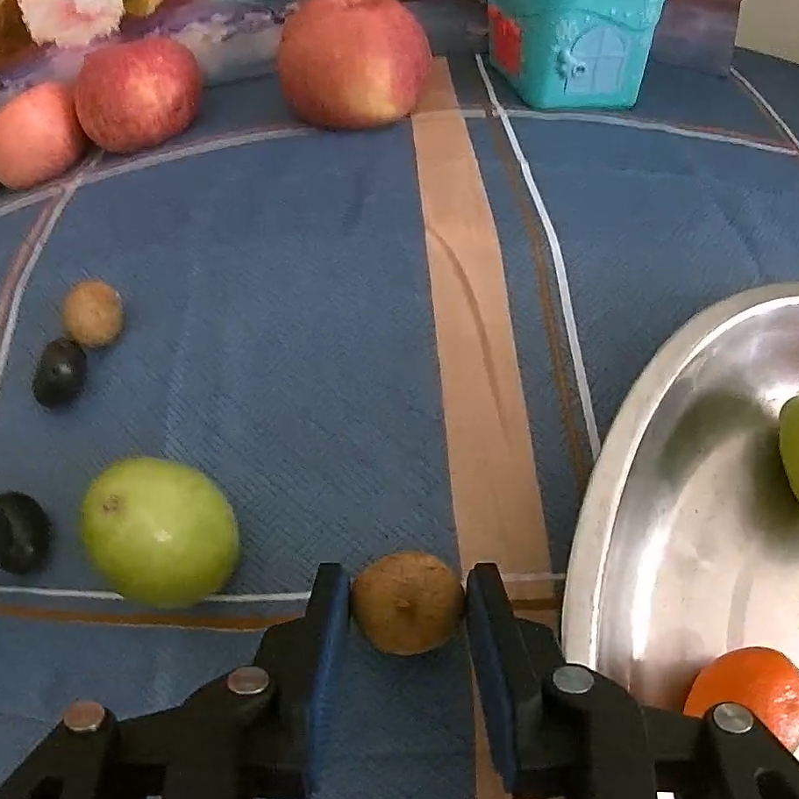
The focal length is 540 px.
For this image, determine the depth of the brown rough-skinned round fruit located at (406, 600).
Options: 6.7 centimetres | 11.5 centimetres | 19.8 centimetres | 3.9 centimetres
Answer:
11.5 centimetres
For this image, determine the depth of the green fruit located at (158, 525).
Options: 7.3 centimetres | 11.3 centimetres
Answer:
11.3 centimetres
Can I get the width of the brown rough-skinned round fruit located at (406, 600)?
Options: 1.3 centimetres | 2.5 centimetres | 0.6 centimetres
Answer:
2.5 centimetres
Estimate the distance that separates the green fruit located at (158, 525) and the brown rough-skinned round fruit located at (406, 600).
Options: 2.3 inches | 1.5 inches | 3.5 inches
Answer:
2.3 inches
